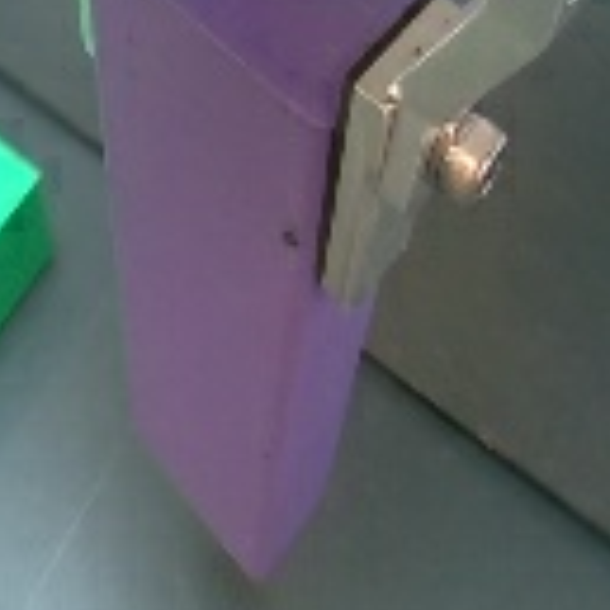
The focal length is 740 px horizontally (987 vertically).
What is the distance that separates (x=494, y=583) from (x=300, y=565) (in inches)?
3.41

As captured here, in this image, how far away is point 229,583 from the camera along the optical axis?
32.5 cm

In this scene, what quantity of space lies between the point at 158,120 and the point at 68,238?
260mm

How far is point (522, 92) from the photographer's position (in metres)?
0.34

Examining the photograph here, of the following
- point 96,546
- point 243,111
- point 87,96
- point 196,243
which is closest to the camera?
point 243,111

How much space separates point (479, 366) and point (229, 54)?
0.866ft

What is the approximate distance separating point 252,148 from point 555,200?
0.24 m

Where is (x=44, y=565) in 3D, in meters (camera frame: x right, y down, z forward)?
(-0.114, 0.086, 0.313)

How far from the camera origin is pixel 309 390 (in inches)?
6.93

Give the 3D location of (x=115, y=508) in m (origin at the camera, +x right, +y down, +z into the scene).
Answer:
(-0.086, 0.069, 0.329)

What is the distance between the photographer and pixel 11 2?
40.6 cm

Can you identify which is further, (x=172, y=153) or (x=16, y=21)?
(x=16, y=21)

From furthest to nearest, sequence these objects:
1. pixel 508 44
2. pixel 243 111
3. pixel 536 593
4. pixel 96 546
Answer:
pixel 536 593 → pixel 96 546 → pixel 243 111 → pixel 508 44

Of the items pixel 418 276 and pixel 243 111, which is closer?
pixel 243 111

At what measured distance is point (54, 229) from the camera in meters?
0.38

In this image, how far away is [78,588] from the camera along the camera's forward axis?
31.2 centimetres

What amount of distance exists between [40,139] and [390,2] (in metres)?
0.33

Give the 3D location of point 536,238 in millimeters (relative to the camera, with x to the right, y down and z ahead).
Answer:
(102, -23, 347)

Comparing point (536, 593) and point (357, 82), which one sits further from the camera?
point (536, 593)

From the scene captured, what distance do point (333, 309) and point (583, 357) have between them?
0.728 ft

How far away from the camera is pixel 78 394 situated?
348mm

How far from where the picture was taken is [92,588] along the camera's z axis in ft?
1.03

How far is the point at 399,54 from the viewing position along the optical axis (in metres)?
0.12
